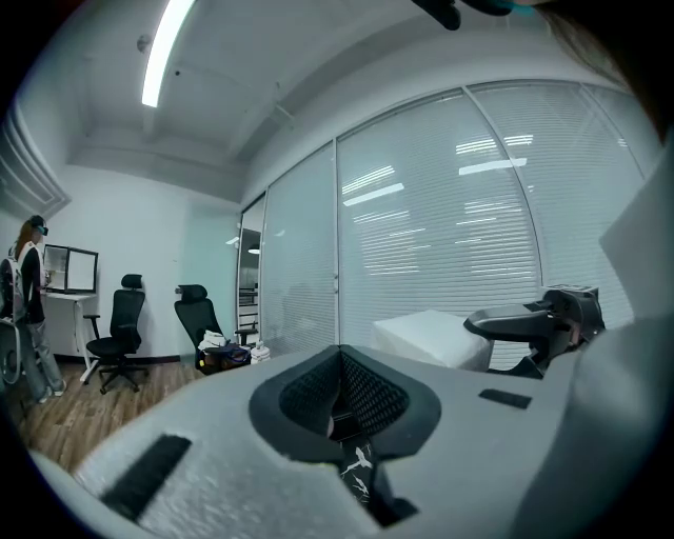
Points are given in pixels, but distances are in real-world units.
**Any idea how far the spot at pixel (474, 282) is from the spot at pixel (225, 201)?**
Roughly 127.9in in a straight line.

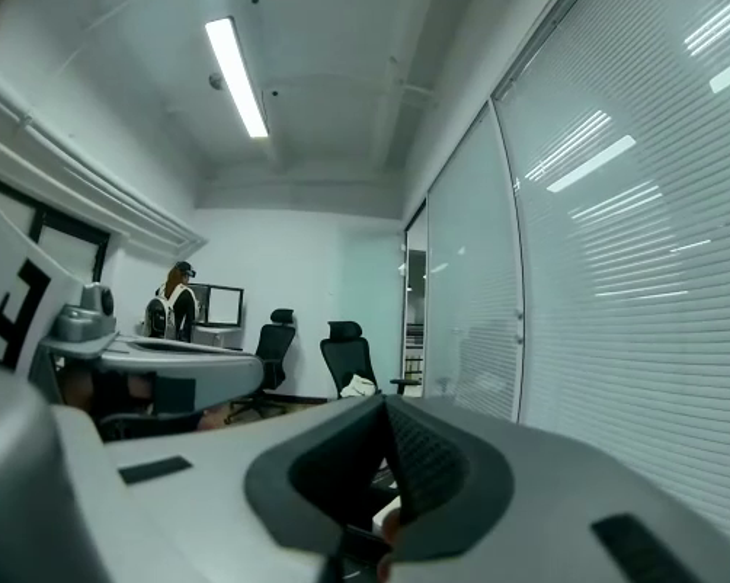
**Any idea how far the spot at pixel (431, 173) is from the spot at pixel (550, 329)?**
Roughly 69.3in in a straight line.

